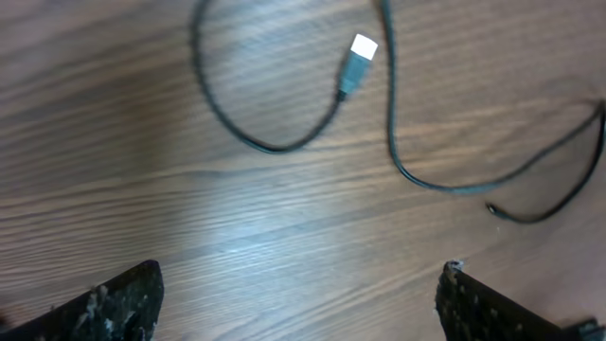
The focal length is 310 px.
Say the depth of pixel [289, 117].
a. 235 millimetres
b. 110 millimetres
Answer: a
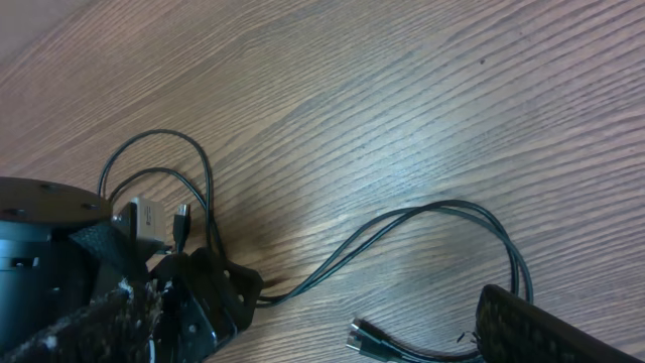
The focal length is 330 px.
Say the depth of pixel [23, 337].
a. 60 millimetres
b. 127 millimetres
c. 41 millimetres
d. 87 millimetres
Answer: b
